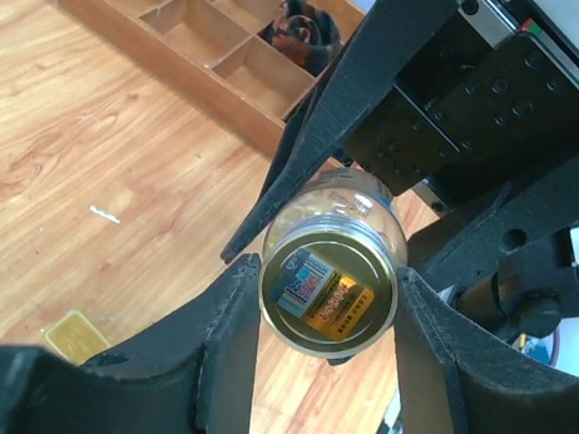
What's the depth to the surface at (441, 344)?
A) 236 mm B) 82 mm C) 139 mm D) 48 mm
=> B
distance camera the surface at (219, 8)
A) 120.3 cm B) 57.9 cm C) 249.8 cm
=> B
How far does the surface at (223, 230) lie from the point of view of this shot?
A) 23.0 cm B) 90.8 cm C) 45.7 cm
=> C
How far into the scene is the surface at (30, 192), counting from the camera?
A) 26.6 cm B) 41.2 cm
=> B
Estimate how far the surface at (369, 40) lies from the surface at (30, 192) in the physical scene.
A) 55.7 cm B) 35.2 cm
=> B
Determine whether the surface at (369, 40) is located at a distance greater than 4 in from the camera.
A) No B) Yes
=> B
